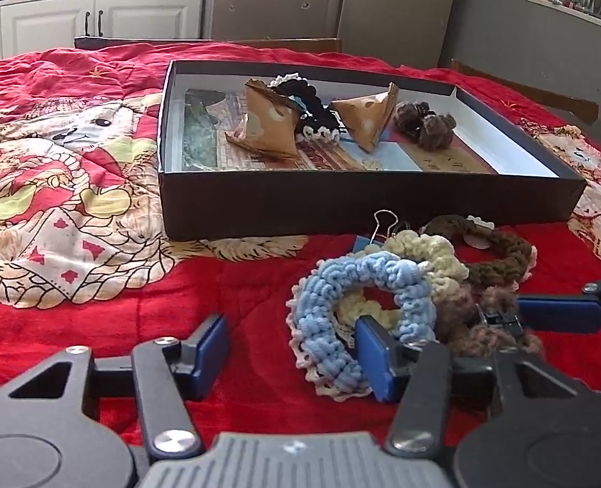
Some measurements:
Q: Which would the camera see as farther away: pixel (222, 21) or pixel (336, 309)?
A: In terms of distance to the camera, between pixel (222, 21) and pixel (336, 309) the larger belongs to pixel (222, 21).
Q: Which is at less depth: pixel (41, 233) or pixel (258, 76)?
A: Measured from the camera, the closer of pixel (41, 233) and pixel (258, 76) is pixel (41, 233).
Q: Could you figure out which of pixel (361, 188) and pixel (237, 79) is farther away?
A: Comparing pixel (237, 79) and pixel (361, 188), the more distant object is pixel (237, 79).
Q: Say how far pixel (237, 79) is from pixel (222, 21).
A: As the crow flies, pixel (237, 79) to pixel (222, 21) is 103.7 cm.
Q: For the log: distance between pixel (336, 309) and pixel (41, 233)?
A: The straight-line distance between pixel (336, 309) and pixel (41, 233) is 15.6 cm.
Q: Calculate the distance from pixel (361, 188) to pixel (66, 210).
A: The real-world distance between pixel (361, 188) and pixel (66, 210) is approximately 16.5 cm.
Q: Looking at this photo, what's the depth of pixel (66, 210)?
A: The camera is separated from pixel (66, 210) by 20.3 cm.
